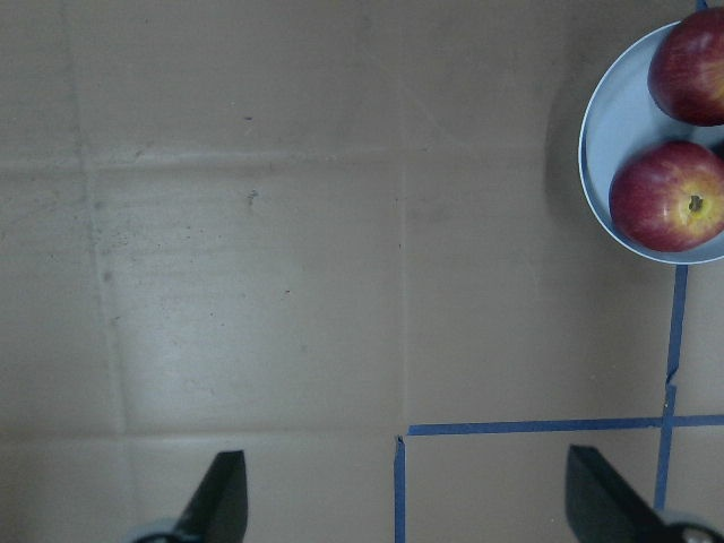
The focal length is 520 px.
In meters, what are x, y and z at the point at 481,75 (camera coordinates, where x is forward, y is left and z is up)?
(0.404, -0.087, 0.149)

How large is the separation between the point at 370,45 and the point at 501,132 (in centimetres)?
12.2

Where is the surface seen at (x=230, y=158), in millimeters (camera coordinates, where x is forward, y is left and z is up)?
(414, 110, 86)

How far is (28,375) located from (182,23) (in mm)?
321

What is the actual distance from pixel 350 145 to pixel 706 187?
0.254 metres

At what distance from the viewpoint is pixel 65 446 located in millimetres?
461

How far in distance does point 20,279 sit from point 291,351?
231 millimetres

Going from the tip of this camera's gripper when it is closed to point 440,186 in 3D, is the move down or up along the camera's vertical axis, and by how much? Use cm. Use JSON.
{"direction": "up", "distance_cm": 12.6}

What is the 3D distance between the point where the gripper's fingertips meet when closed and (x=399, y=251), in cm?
28.1

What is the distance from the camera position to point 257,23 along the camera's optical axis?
395mm

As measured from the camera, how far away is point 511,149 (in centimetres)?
41.5

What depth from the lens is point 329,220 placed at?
1.393 feet

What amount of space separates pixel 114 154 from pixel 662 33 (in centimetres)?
42.3

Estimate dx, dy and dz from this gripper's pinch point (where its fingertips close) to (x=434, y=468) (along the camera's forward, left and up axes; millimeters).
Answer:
(308, -48, -120)

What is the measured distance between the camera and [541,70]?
1.324ft

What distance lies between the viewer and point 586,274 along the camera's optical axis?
0.435 metres

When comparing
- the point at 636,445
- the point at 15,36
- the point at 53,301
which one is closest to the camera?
the point at 15,36

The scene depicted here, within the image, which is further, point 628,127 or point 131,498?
point 131,498

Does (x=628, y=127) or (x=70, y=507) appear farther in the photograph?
(x=70, y=507)

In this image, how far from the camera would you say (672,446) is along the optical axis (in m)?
0.466

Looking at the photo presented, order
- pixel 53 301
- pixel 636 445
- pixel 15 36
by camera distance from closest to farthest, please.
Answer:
pixel 15 36, pixel 53 301, pixel 636 445

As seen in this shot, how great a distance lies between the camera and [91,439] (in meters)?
0.460

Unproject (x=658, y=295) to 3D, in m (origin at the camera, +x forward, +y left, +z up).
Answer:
(0.439, -0.244, -0.023)

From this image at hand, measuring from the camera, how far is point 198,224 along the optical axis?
0.424 meters

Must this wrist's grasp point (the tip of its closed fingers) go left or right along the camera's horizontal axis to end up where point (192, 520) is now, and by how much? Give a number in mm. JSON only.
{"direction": "left", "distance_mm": 48}

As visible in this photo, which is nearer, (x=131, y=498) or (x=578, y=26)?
(x=578, y=26)

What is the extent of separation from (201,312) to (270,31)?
231mm
